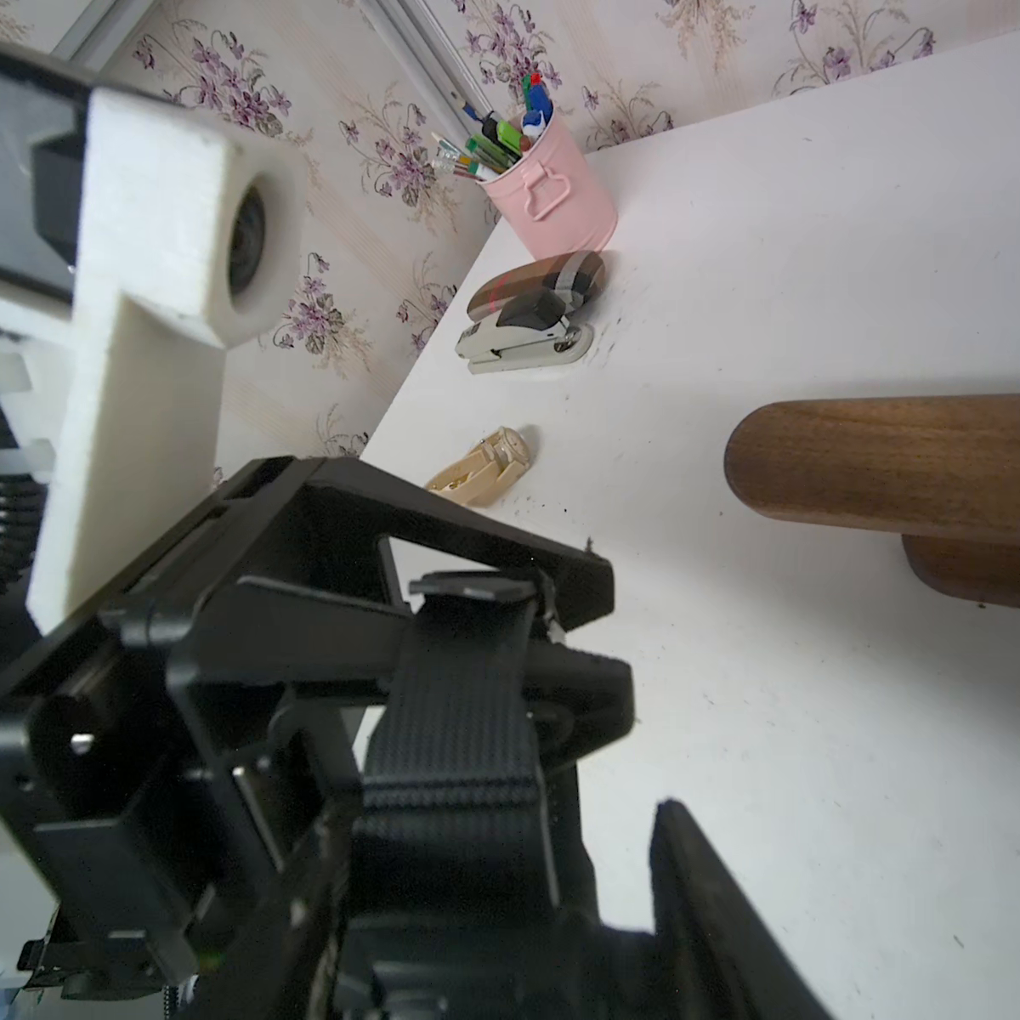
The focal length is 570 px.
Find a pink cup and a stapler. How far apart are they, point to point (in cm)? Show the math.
Pink cup: at (552, 200), depth ≈ 52.0 cm
Stapler: at (524, 337), depth ≈ 52.8 cm
Gap across the image ≈ 11.7 cm
Depth gap = 52.8 - 52.0 = 0.8 cm
Straight-line distance = sqrt(gap across the image^2 + depth gap^2) = sqrt(11.7^2 + 0.8^2) = 11.7 cm
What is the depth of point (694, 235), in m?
0.49
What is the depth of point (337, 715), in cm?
10.9
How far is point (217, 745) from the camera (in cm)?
9.4
